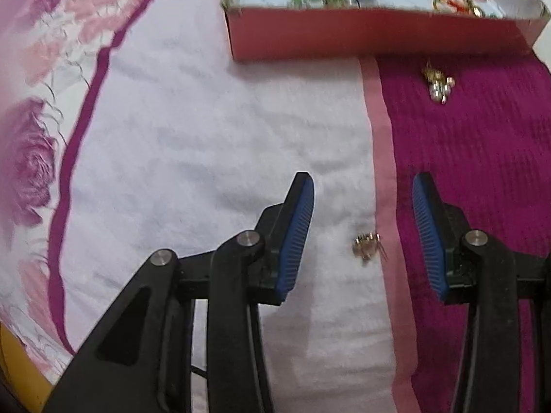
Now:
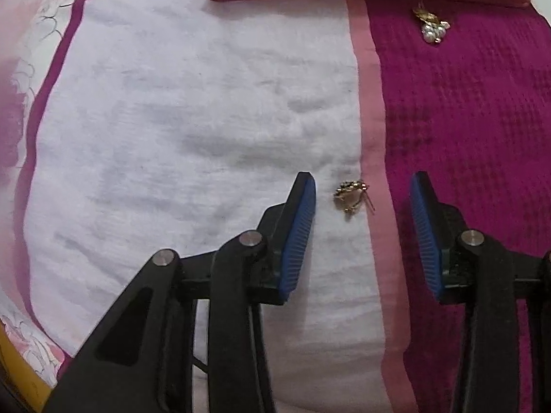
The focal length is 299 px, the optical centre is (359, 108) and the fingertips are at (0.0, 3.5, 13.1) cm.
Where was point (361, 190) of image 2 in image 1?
[376, 241]
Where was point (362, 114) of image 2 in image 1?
[376, 174]
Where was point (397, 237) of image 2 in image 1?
[407, 279]
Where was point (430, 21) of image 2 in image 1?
[437, 80]
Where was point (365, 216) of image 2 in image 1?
[379, 261]
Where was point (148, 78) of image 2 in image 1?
[180, 138]
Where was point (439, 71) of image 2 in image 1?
[445, 129]
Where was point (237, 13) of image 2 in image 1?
[259, 76]
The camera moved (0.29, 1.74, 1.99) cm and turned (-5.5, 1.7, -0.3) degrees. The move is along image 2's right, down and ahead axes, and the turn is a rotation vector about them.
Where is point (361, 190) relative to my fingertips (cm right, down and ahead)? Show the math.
Match in image 1: (376, 241)
Lens distortion: too large to triangulate
Depth: about 12.8 cm
Right of the camera = (x - centre x) * depth / focal length = (361 - 359) * 12.8 / 299 = 0.1 cm
Down from the camera = (y - centre y) * depth / focal length = (190 - 108) * 12.8 / 299 = 3.5 cm
Offset = (right, down, depth) - fingertips = (0.1, 3.5, 12.8) - (0.0, 3.5, 13.1) = (0.1, 0.0, -0.3) cm
Between the fingers? yes
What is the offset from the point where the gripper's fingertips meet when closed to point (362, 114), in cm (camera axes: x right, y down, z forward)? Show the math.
Match in image 1: (376, 174)
Lens distortion: small
Corrected for the turn = (376, 174) rotated by (5.5, -1.7, 0.3) degrees = (367, 144)
Disparity in y = 144 - 114 = 30 px
Pixels from centre = 144 - 108 = 36 px
Depth = (focal length * move down - pixels from centre * move ahead) / disparity = (299 * 1.74 - 36 * 1.99) / 30 = (520.26 - 71.64) / 30 = 448.62 / 30 = 15.0 cm
Right of the camera = (x - centre x) * depth / focal length = (362 - 359) * 15.0 / 299 = 0.2 cm
Down from the camera = (y - centre y) * depth / focal length = (114 - 108) * 15.0 / 299 = 0.3 cm
Offset = (right, down, depth) - fingertips = (0.2, 0.3, 15.0) - (0.0, 3.5, 13.1) = (0.2, -3.2, 1.9) cm
Between the fingers? no
